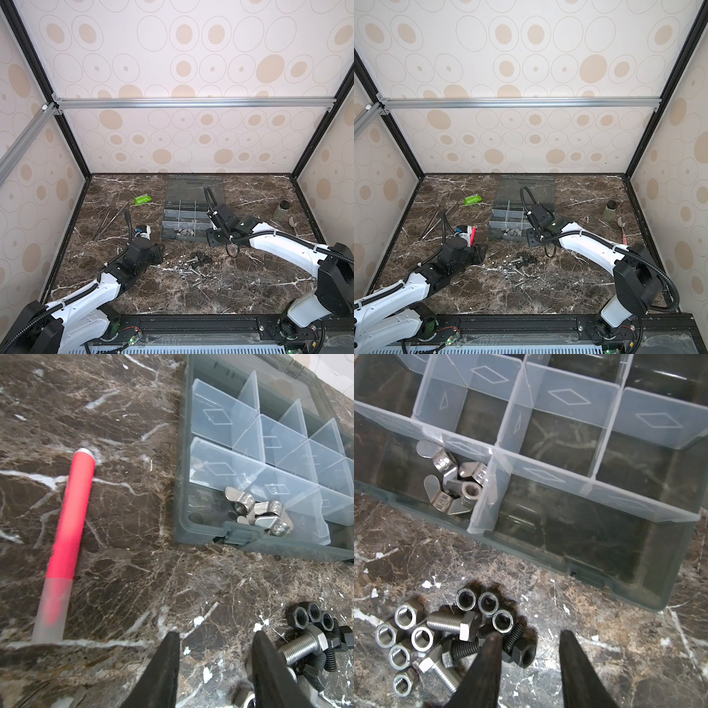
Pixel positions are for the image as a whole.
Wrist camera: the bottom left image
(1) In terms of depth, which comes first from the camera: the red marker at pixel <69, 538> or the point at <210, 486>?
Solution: the red marker at pixel <69, 538>
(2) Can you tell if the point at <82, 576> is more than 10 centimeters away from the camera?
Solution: yes
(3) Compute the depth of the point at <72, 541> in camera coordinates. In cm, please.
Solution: 15.7 centimeters
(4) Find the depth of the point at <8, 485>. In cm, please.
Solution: 16.9 centimeters
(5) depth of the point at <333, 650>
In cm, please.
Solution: 18.3 centimeters
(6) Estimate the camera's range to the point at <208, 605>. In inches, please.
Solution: 7.1 inches
